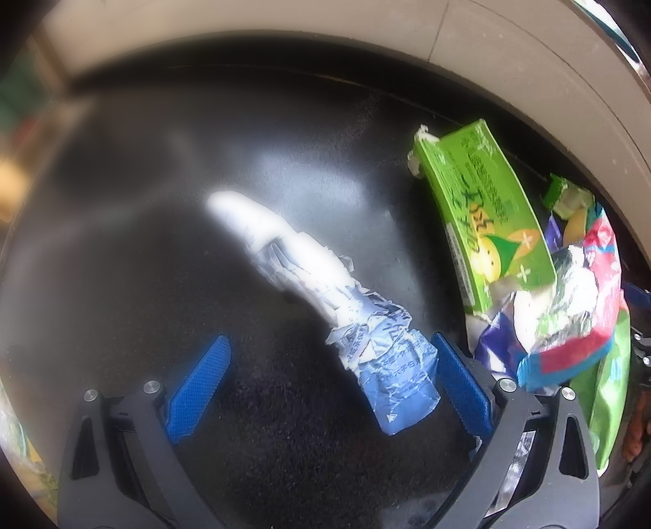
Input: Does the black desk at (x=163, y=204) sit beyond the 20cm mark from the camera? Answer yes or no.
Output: no
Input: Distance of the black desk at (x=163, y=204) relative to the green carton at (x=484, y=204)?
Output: 16.7cm
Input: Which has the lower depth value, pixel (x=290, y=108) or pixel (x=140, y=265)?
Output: pixel (x=140, y=265)
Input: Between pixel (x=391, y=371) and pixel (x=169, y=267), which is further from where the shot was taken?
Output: pixel (x=169, y=267)
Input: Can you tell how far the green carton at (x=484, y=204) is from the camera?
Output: 9.3cm
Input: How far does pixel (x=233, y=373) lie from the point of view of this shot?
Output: 10.6cm
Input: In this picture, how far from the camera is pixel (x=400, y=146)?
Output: 13.5cm
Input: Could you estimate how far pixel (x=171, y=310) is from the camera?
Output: 10.4cm
